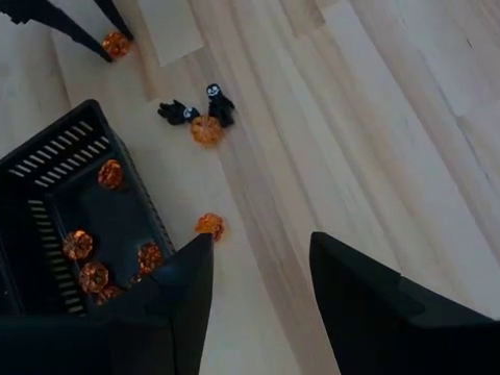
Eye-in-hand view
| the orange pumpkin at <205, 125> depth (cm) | 26.6 |
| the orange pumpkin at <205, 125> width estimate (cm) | 2.5 |
